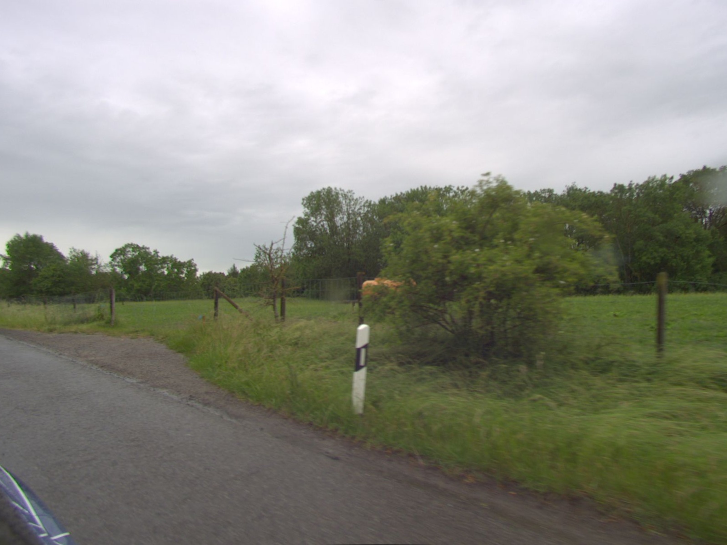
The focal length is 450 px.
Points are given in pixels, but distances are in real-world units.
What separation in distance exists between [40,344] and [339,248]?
60.8m

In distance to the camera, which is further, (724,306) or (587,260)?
(724,306)

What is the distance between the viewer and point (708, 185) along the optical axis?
67149mm

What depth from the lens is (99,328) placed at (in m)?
14.5

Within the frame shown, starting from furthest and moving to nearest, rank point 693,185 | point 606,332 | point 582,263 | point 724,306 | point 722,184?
point 693,185
point 722,184
point 724,306
point 606,332
point 582,263

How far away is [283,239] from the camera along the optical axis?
30.0 feet

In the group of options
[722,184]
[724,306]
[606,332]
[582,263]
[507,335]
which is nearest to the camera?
[582,263]

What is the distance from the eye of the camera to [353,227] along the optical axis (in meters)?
72.3

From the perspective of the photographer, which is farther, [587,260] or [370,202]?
[370,202]

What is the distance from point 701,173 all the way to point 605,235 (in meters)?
91.9

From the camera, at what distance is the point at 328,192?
73860 millimetres

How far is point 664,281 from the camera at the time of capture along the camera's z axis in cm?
469

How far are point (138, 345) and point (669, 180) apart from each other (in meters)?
72.4

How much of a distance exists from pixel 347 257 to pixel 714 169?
214ft

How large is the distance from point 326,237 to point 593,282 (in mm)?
73849

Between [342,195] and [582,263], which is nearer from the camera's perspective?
[582,263]

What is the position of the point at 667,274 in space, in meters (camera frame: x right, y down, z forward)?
(3.20, 0.02, 4.64)

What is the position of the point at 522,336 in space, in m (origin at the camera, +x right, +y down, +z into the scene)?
(2.00, 0.78, 5.62)

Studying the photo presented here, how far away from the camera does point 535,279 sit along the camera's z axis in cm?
452

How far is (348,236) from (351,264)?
506 centimetres

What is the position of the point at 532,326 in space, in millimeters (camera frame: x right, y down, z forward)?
(2084, 641, 5493)

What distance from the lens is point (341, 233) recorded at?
228 ft

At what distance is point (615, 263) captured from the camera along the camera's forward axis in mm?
5388
